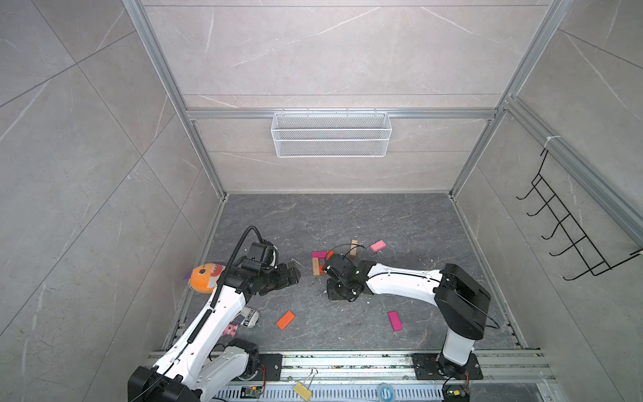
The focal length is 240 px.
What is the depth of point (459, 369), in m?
0.635
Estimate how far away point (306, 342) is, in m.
0.800
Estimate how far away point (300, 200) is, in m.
1.207
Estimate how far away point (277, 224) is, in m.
1.112
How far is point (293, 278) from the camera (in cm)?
71.4
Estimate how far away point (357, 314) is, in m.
0.858
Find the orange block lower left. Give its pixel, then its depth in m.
(288, 316), 0.840 m
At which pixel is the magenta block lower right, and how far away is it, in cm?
(397, 326), 83.0 cm
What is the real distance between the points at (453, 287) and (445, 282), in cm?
3.7
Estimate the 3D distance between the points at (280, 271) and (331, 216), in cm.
48.3
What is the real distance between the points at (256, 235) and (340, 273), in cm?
26.3
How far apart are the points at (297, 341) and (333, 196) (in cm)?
67.1
